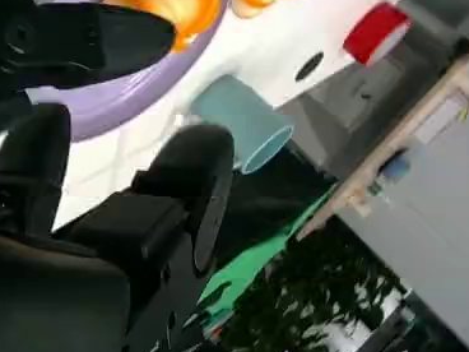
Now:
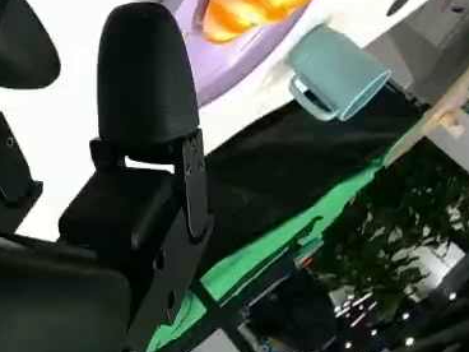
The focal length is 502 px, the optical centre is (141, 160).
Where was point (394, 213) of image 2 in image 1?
[306, 289]
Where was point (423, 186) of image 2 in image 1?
[334, 264]
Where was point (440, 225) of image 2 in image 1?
[348, 303]
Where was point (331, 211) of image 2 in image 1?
[241, 278]
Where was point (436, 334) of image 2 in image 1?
out of view
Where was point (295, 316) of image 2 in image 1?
out of view
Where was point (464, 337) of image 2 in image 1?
out of view
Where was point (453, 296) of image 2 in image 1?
out of view
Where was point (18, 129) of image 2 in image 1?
out of view
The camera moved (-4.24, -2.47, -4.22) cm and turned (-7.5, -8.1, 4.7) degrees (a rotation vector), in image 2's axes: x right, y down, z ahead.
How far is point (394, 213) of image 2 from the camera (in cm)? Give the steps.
Match in image 1: (306, 289)
Lens distortion: small
With the camera's turn undone = (306, 289) rotated by (7.5, 8.1, -4.7) degrees = (392, 209)
Shift in y = 209 - 213 = -4 px, too small to triangulate
Estimated depth ≈ 334.6 cm
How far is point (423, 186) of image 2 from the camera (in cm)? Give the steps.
Match in image 1: (334, 264)
Lens distortion: small
With the camera's turn undone = (334, 264) rotated by (7.5, 8.1, -4.7) degrees = (422, 182)
Shift in y = 182 - 186 = -4 px, too small to triangulate
Estimated depth ≈ 322.0 cm
